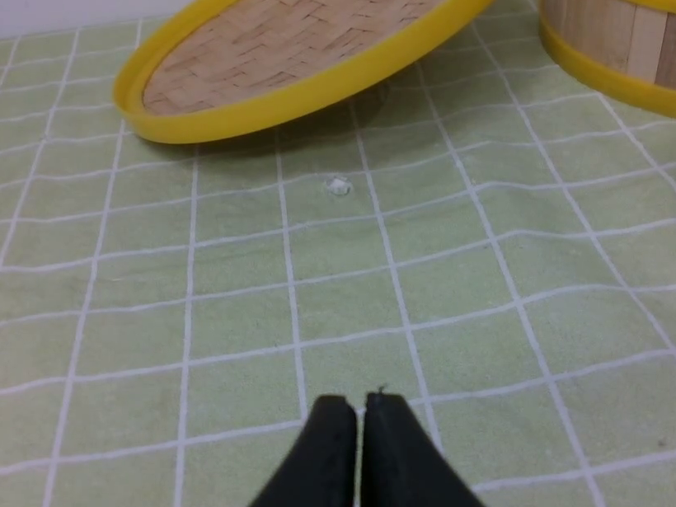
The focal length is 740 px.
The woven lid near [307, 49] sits 48.6 cm from the camera.
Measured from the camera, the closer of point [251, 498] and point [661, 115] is point [251, 498].
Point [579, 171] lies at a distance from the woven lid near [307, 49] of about 19.8 cm.
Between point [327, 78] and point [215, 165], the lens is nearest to point [327, 78].
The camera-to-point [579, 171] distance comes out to 38.6 cm.
